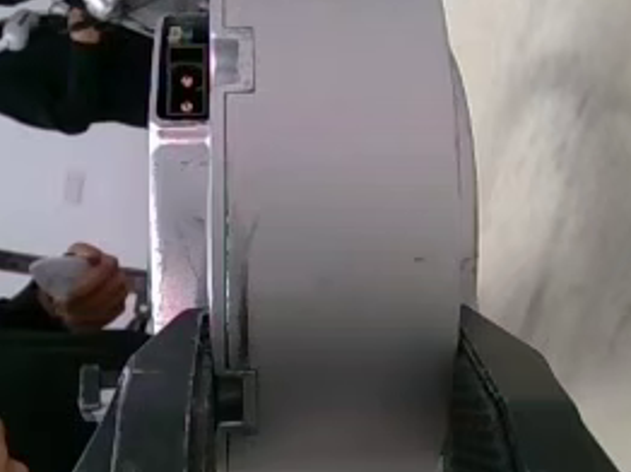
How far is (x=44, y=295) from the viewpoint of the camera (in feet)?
2.83

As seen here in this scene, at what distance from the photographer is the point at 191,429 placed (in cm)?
7.6

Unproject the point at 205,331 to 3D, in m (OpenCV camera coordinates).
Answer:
(-0.011, 0.009, 0.090)

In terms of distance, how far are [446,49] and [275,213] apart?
2.6 centimetres

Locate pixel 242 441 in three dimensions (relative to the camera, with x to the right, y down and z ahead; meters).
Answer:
(-0.007, 0.020, 0.094)

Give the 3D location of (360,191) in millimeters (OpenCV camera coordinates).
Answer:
(4, -4, 89)

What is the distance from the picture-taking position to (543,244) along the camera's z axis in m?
0.30

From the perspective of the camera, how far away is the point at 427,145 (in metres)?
0.09

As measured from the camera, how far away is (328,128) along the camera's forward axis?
9.0 centimetres

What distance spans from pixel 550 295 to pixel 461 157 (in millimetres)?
206

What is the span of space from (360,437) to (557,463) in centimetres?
2.3

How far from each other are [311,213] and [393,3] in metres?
0.03

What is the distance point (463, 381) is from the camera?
8.8 cm

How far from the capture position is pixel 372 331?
8.9cm

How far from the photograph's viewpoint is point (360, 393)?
9.2 cm

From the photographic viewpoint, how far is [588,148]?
0.28 m
